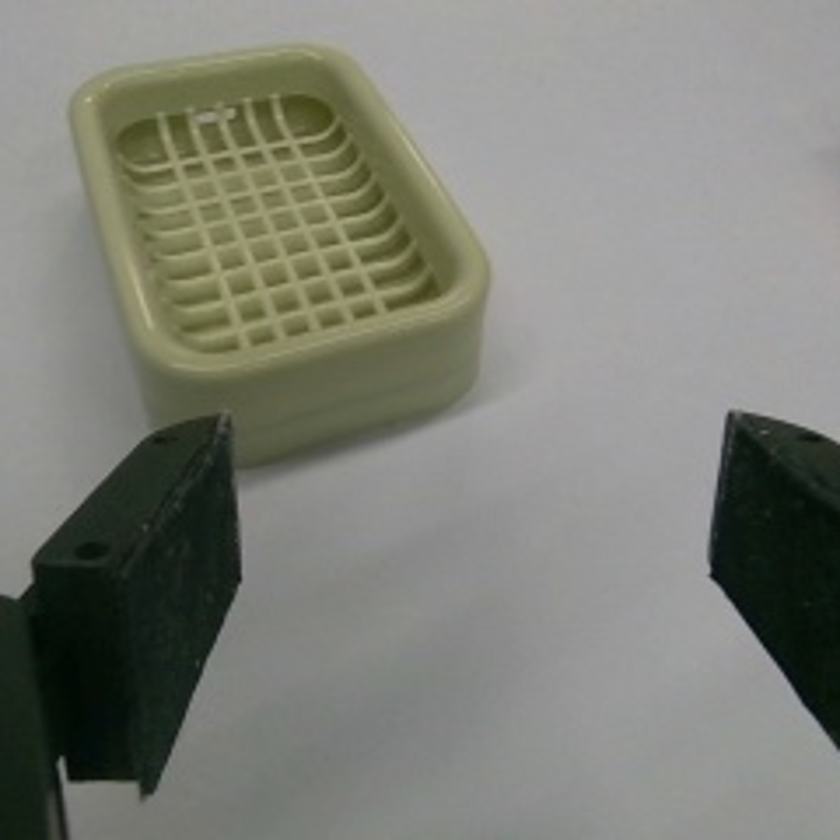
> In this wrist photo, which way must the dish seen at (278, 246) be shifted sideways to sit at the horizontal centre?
right
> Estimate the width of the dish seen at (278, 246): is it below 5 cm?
no
